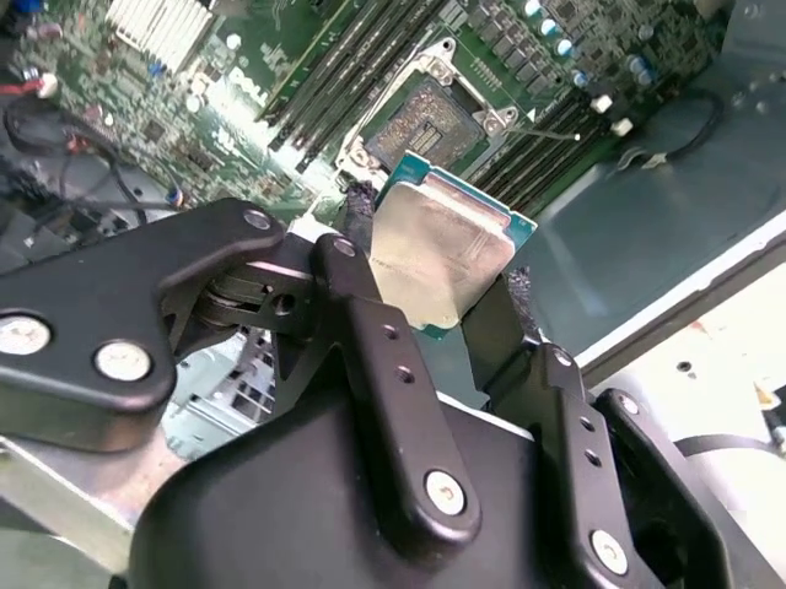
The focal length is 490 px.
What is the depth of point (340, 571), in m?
0.054
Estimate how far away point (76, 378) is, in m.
0.055
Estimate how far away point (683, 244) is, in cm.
21.5
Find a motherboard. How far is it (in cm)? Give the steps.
Position in the image: (151, 85)
Edges: (70, 110), (653, 110)
Span in pixels = 653 - 70 = 583 px
Real span ≈ 36.2 cm
Depth = focal length · real span / span in pixels = 490 · 36.2 / 583 = 30.4 cm
